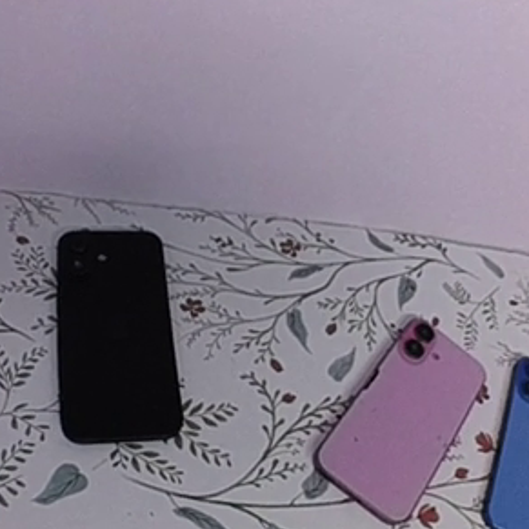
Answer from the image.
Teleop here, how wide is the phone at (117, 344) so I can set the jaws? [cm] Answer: 7.1 cm, roughly.
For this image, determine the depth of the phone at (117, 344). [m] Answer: Approximately 0.364 m.
